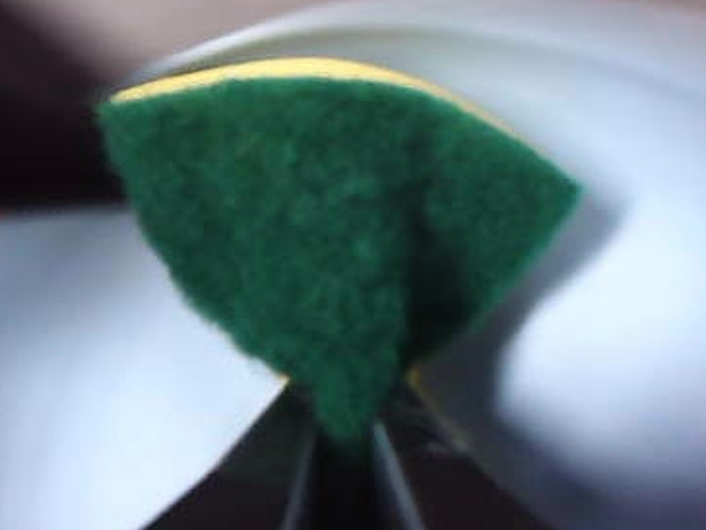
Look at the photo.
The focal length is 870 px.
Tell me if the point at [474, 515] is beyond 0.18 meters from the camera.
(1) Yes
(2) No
(2)

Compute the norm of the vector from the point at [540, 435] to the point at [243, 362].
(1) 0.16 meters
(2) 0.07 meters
(2)

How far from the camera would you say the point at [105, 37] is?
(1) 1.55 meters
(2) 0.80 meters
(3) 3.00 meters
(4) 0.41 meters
(4)

